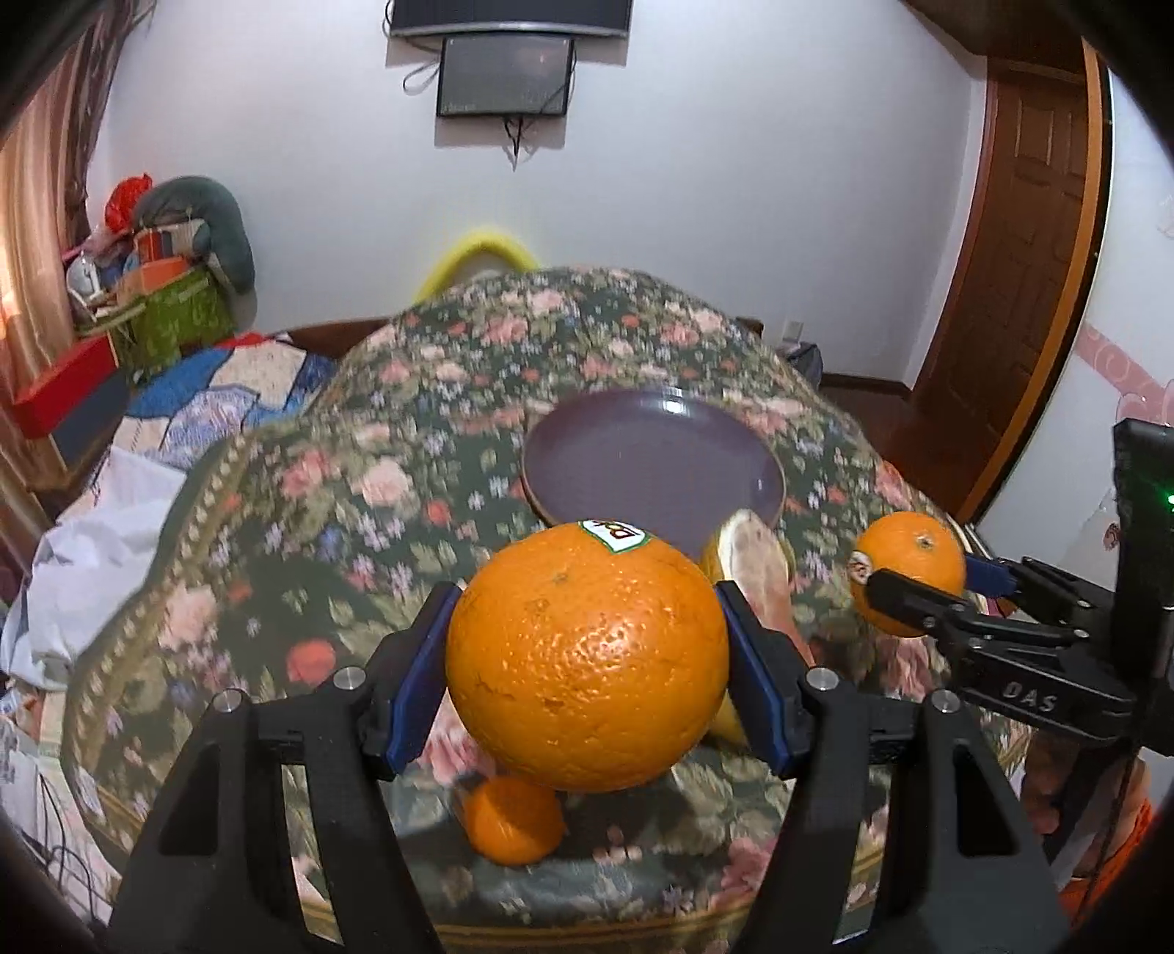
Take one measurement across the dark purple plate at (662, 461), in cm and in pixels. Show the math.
Actual size ≈ 19.4 cm
Edge pixels: (527, 436), (783, 499)
Size in the image = √((783 − 527)² + (499 − 436)²) = 264 px
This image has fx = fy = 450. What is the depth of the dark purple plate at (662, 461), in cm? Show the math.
Depth = focal length × actual size / size in the image = 450 × 19.4 / 264 = 33.1 cm
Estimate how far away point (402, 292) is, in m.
1.361
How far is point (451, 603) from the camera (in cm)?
9.9
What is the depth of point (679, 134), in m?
1.157
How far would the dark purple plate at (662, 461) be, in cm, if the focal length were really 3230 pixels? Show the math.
Depth = focal length × actual size / size in the image = 3230 × 19.4 / 264 = 237.4 cm
